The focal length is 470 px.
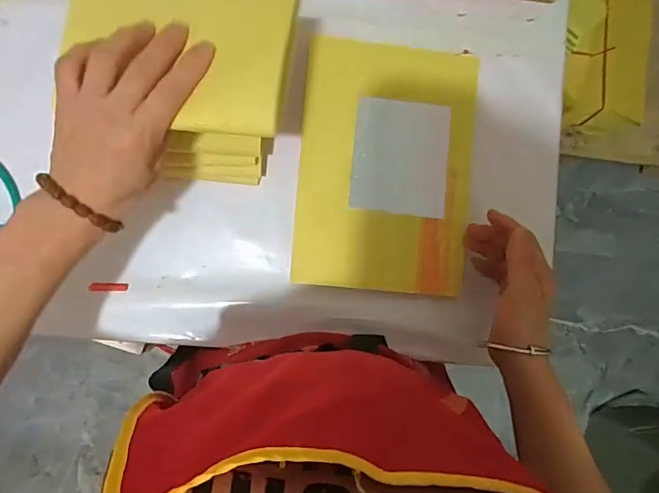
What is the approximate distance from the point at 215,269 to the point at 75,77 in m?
0.20

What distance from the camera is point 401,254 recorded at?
1.412 feet

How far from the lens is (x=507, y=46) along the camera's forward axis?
0.46 m

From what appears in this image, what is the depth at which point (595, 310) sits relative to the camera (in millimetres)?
1376

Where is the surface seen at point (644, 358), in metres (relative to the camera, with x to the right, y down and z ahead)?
(0.934, 0.333, 1.393)

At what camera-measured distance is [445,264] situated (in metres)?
0.43

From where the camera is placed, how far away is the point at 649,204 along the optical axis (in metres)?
1.39

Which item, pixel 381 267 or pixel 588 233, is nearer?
pixel 381 267

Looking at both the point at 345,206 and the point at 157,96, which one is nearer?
the point at 157,96

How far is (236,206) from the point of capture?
439 millimetres

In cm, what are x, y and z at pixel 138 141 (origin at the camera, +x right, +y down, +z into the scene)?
(-12.0, -6.6, 29.5)

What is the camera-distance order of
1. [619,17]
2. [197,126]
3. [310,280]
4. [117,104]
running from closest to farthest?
1. [117,104]
2. [197,126]
3. [310,280]
4. [619,17]

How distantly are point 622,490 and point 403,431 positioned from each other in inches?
55.94

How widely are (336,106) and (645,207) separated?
134.7cm

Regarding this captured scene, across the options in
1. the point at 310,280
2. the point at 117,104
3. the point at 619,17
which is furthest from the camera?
the point at 619,17

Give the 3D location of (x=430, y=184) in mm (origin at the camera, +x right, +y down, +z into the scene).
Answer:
(93, -57, 432)

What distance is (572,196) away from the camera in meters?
1.41

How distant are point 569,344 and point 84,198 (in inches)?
56.58

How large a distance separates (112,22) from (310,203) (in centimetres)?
20.5

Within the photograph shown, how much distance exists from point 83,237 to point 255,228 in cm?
16.1

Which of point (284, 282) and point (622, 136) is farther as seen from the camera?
point (622, 136)

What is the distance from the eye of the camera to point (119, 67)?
30.1 centimetres

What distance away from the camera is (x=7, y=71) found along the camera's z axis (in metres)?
0.43
